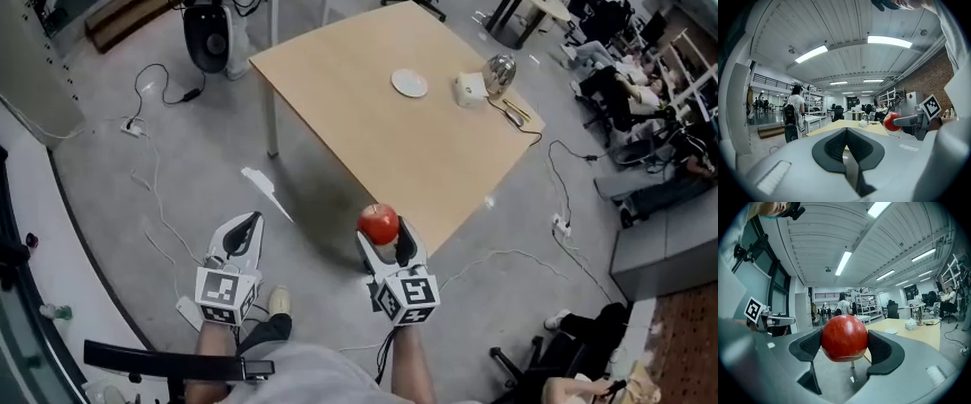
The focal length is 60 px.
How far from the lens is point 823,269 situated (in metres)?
2.36

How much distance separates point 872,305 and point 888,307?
73.87 inches

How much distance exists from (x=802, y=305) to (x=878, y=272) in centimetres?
385.2

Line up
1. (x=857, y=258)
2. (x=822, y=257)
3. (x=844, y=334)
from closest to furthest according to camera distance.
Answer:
(x=844, y=334) < (x=822, y=257) < (x=857, y=258)

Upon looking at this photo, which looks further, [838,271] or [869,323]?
[838,271]

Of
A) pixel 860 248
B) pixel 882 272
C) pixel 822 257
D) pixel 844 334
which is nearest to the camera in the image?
pixel 844 334

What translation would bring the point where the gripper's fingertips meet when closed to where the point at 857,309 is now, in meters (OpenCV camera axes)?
(0.950, 0.529, 4.144)

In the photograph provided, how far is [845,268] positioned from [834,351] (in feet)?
9.63

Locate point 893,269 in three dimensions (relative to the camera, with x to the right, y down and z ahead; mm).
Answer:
(2330, -1527, 2218)

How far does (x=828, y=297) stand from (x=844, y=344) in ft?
16.57

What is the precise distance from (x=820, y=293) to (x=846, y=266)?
3.29 m

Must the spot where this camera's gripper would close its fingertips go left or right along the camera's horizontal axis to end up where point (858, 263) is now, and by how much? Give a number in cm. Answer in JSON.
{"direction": "right", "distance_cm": 59.8}

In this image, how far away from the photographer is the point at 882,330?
68.9cm

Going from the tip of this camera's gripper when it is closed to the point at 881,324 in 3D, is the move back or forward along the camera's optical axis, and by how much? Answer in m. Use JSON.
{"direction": "forward", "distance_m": 0.824}

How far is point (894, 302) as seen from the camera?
2.16 meters

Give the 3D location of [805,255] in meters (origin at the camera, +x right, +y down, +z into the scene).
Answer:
(-1.247, -1.475, 1.464)

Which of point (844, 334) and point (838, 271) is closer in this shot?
point (844, 334)

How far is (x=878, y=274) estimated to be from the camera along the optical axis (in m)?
2.94

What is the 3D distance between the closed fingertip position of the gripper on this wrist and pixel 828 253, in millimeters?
2246

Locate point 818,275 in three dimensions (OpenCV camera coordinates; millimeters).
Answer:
(-1271, -1328, 2766)

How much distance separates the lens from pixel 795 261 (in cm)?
151.2

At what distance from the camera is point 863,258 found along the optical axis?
6.492ft

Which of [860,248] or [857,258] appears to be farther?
[857,258]

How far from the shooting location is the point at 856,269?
8.788ft

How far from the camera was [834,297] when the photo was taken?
199.97 inches

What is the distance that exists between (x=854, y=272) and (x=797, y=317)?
10.683 ft

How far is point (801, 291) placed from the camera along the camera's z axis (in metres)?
2.72
